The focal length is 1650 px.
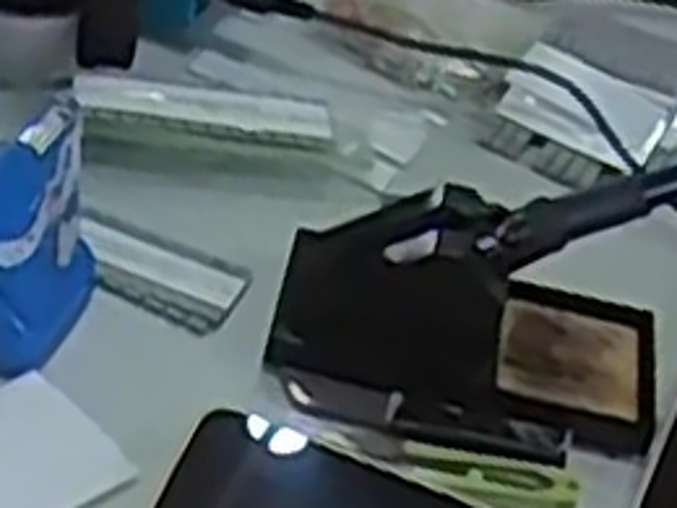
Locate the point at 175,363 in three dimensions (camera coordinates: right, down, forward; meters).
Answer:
(-0.069, 0.046, 0.701)

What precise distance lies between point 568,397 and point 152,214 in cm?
20.2

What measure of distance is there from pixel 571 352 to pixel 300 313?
12.0cm

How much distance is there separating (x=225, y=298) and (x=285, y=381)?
53 millimetres

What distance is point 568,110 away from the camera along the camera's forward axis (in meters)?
0.852

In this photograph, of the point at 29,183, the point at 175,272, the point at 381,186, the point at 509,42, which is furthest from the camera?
the point at 509,42

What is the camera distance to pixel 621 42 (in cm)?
94.4

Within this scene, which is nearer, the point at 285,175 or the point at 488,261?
the point at 488,261

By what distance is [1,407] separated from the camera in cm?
63.6

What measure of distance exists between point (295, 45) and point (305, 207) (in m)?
0.111

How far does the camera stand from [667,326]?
85.2 centimetres

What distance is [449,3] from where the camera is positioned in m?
0.943

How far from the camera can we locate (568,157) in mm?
852

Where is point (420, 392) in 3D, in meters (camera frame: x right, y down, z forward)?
(0.033, 0.056, 0.691)

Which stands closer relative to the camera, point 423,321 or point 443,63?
point 423,321

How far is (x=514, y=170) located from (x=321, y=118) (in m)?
0.110

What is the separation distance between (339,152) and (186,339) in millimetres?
142

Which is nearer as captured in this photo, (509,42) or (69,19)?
(69,19)

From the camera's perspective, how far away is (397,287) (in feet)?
2.278

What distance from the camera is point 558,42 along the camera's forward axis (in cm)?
91.5

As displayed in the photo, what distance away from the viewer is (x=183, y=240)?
0.759 metres

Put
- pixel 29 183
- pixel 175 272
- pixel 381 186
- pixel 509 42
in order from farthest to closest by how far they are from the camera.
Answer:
pixel 509 42
pixel 381 186
pixel 175 272
pixel 29 183

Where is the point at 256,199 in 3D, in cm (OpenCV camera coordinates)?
(-3.9, -2.6, 78.5)
